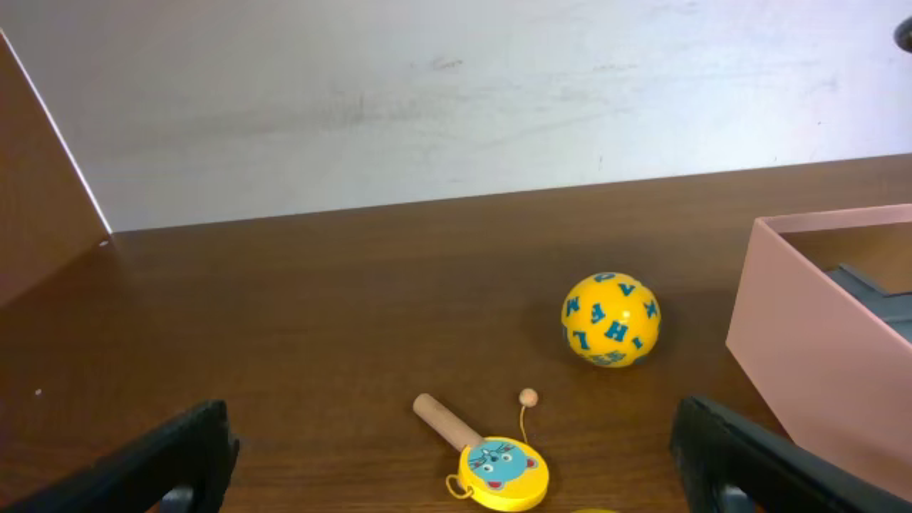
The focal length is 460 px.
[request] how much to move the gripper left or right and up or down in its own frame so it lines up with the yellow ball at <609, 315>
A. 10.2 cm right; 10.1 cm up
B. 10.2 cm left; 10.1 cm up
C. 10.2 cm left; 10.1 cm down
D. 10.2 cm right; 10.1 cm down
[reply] D
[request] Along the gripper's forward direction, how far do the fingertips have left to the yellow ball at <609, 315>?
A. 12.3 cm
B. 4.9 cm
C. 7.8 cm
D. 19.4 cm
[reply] D
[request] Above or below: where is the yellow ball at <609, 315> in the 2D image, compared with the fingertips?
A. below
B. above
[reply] B
